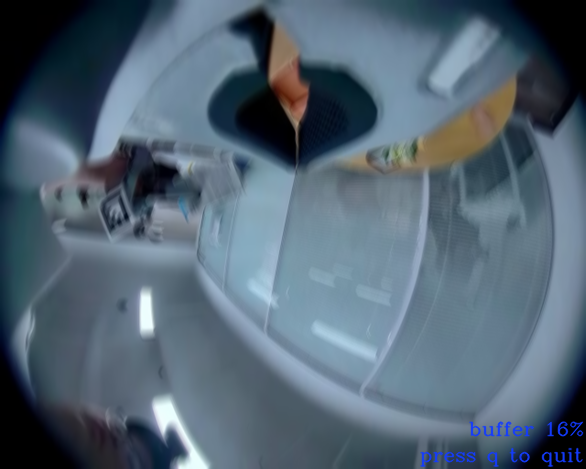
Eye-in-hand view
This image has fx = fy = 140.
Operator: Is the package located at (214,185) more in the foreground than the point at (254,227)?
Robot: Yes
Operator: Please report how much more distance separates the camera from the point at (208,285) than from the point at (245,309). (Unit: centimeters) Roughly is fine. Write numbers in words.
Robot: Eighty-nine centimetres
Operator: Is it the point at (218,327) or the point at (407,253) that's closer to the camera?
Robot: The point at (407,253)
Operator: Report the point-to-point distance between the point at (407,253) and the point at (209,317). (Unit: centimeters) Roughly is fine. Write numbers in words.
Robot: Three hundred forty-two centimetres
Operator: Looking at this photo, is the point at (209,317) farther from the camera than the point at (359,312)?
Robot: Yes
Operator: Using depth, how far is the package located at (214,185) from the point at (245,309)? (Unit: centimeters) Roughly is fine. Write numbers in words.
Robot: One hundred eighty-six centimetres
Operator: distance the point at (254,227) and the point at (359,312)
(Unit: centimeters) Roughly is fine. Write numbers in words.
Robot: One hundred forty centimetres
